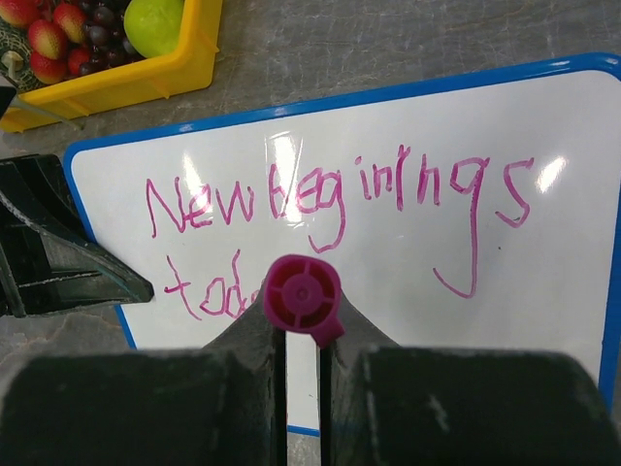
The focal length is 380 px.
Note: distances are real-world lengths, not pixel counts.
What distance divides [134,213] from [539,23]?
13.16 inches

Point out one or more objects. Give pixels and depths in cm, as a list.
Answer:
- pink marker (303, 296): 7.9 cm

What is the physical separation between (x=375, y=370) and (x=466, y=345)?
0.575ft

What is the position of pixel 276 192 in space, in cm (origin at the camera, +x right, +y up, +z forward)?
(-1.7, 2.1, 19.8)

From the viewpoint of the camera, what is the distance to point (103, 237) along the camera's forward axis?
25.3cm

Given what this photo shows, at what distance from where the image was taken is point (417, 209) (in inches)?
6.94

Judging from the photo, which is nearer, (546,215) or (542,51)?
(546,215)

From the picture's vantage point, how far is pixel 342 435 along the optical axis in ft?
0.200

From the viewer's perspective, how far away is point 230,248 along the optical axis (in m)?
0.220

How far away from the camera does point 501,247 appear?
170 mm

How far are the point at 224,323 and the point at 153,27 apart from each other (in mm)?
319

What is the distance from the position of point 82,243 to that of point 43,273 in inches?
1.37

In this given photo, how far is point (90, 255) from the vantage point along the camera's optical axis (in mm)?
246

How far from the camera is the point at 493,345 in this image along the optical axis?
18.8 cm

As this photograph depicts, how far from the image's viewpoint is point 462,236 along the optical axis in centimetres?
17.4

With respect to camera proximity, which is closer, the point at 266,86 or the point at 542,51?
the point at 542,51

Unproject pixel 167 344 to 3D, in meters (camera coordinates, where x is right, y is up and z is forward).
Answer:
(-0.102, -0.080, 0.272)
